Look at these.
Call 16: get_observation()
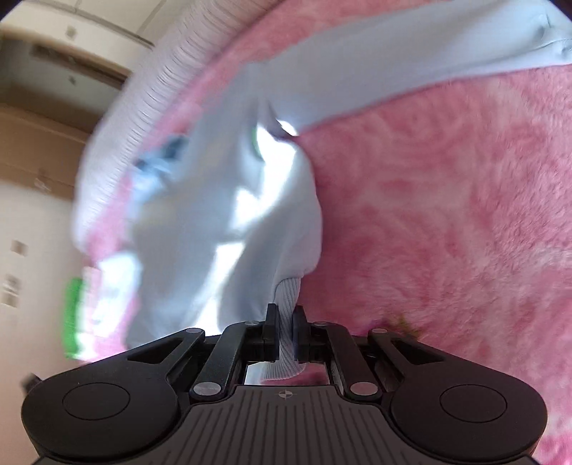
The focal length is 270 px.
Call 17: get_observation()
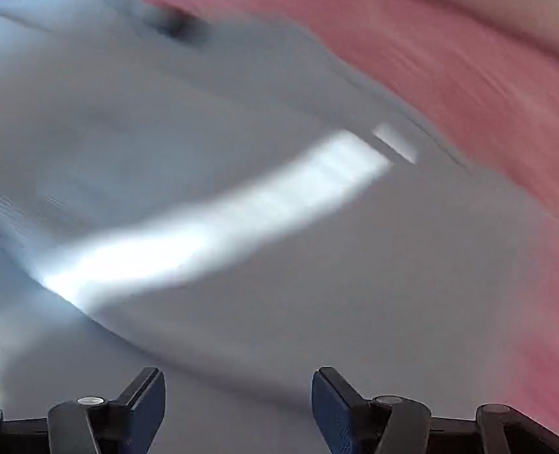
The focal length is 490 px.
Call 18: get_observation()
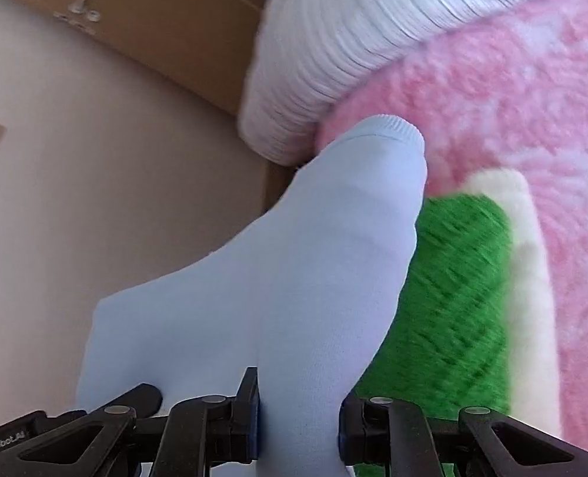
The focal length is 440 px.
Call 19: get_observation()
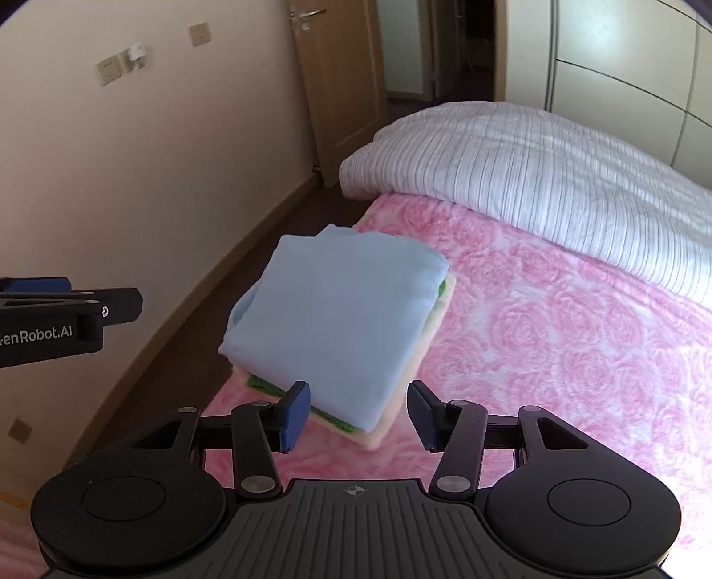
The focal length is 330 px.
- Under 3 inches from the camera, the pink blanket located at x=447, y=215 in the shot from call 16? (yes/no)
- No
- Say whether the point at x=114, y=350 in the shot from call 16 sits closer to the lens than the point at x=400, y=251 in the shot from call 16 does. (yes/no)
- No
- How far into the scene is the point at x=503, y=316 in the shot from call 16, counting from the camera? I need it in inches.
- 4.6 inches
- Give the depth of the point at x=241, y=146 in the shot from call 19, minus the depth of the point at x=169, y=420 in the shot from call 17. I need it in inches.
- 44.0 inches
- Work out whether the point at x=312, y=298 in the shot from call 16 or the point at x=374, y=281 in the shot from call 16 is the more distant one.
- The point at x=312, y=298 in the shot from call 16
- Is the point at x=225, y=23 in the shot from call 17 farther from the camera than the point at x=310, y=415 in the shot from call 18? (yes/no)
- Yes
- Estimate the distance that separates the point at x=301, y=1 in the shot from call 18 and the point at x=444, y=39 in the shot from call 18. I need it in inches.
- 6.7 inches
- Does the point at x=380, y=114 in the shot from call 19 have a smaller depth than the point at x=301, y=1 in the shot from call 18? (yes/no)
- No
